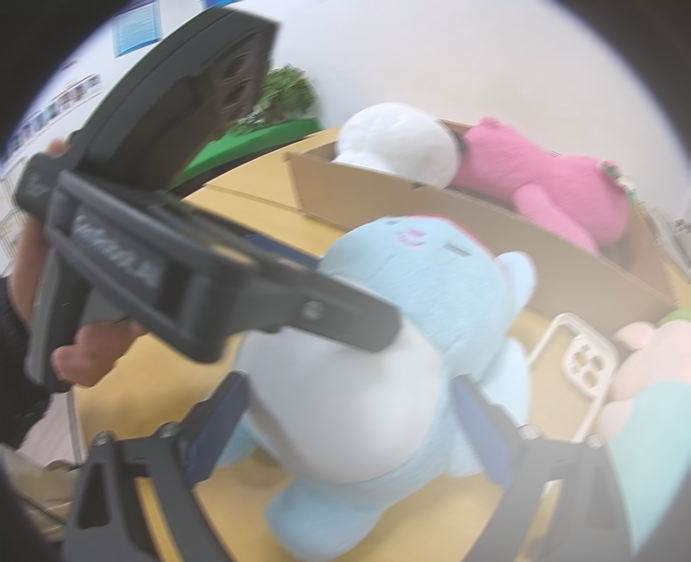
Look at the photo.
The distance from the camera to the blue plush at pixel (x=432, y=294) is 10.9 cm.
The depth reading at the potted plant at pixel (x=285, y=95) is 92.0 cm.
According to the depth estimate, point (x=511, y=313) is 12.1 cm from the camera.
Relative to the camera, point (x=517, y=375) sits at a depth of 10.8 cm.
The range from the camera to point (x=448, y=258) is 11.6 cm.
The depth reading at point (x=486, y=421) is 7.5 cm.
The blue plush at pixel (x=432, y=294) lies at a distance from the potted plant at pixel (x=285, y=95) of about 126.4 cm.
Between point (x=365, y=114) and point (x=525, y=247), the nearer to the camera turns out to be point (x=525, y=247).
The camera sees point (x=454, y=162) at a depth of 27.0 cm.
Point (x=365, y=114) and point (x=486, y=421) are 32.7 cm apart.
